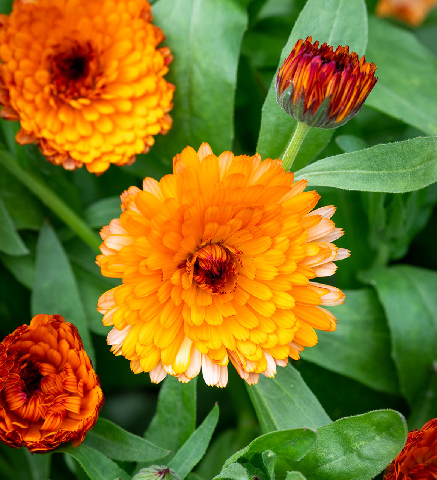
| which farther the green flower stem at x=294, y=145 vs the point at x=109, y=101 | The point at x=109, y=101 |
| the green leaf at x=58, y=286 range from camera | 22.6 cm |
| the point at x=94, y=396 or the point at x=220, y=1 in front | The point at x=94, y=396 |
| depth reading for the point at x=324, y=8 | 20.2 cm |
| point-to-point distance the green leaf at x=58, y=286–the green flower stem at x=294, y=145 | 8.7 cm |
